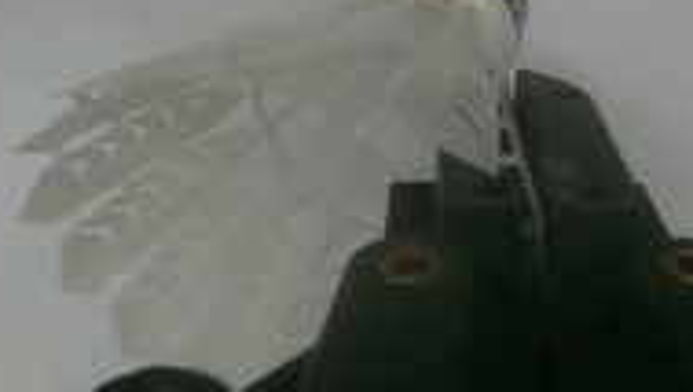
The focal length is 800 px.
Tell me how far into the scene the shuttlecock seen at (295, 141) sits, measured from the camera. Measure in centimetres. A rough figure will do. 14cm
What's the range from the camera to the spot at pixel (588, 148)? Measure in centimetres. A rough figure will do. 9cm
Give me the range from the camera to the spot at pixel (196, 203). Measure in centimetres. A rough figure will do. 16cm
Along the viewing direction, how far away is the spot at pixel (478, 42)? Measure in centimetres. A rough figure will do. 12cm
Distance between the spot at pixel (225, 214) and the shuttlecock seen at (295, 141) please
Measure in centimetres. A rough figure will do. 2cm
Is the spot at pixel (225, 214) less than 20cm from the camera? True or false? True
